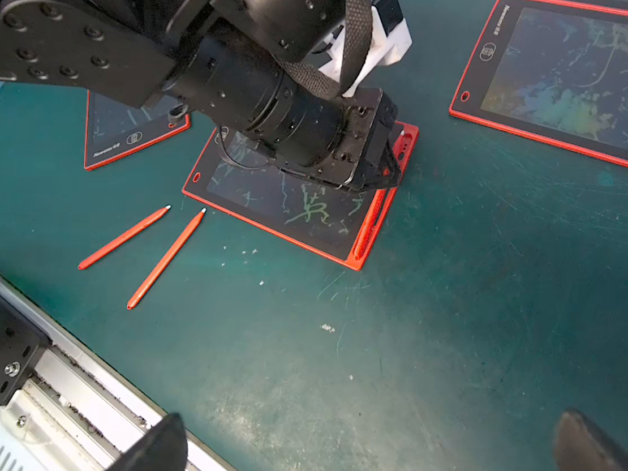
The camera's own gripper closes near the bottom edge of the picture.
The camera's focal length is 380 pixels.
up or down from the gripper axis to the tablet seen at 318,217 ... Down.
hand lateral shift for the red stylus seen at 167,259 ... 8.2 inches left.
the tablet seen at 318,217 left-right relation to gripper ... Left.
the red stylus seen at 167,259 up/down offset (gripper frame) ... 4.6 inches down.
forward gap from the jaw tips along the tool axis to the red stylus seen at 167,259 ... 10.8 inches.
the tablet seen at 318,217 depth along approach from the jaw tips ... 10.8 inches.
